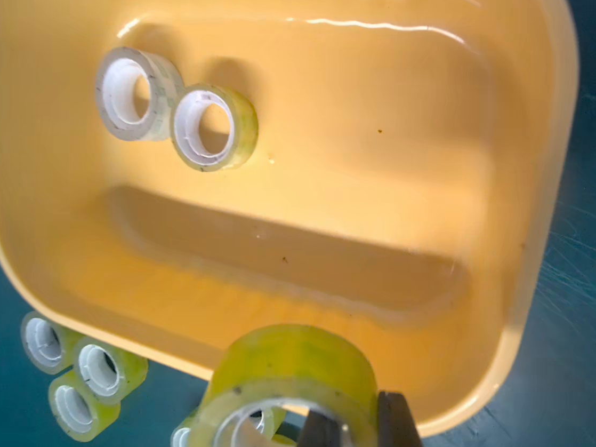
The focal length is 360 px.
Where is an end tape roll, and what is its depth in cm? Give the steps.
Position in the image: (81, 413)
Edge pixels: (49, 386), (105, 428)
Size in pixels = sqrt((105 - 49)^2 + (428 - 386)^2) = 70 px
True size ≈ 5.0 cm
Distance = focal length * true size / size in pixels = 360 * 5.0 / 70 = 25.7 cm
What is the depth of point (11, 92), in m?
0.169
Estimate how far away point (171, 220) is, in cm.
22.4
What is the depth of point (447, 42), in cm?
15.8
